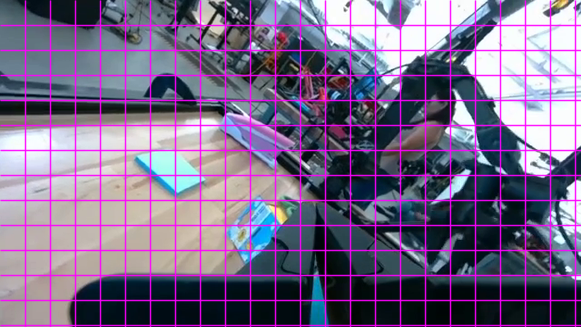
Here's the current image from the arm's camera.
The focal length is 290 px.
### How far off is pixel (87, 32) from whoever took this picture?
112.7in

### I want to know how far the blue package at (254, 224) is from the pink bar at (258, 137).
14.2in

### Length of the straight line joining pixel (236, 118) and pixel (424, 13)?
159.3in

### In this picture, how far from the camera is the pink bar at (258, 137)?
28.1in

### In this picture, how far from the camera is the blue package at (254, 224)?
15.2in

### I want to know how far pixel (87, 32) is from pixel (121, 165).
131.4in

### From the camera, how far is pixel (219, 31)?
175.2in

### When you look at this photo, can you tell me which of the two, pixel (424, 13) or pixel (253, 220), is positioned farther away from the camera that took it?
pixel (424, 13)

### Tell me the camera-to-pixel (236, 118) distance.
28.2in

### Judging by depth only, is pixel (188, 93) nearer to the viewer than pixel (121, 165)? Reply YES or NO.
NO

